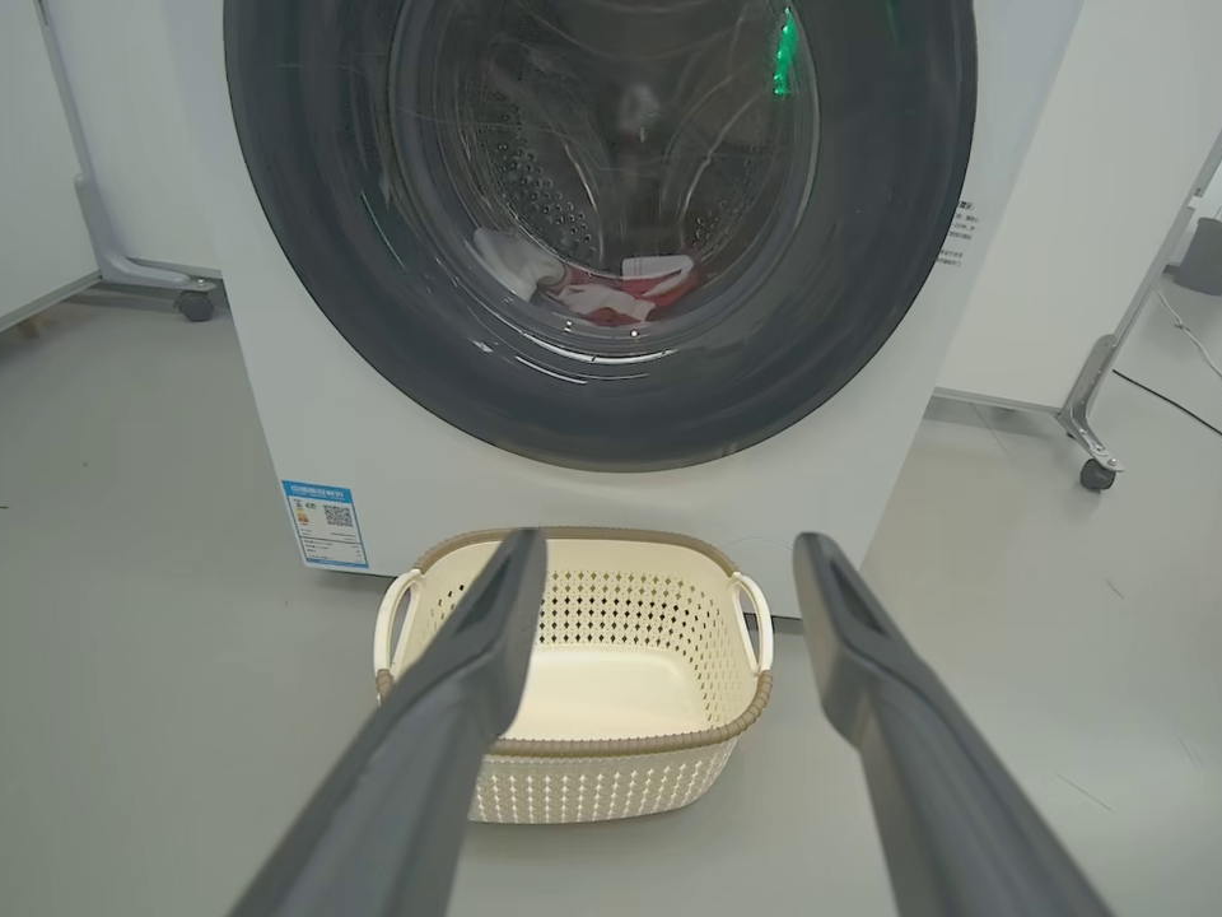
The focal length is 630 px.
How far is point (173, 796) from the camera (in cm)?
45.3
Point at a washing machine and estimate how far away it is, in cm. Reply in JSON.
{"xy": [605, 220], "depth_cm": 51.4}
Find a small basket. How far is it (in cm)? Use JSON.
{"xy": [649, 679], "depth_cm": 58.7}
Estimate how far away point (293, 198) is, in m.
0.409
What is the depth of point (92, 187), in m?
0.933
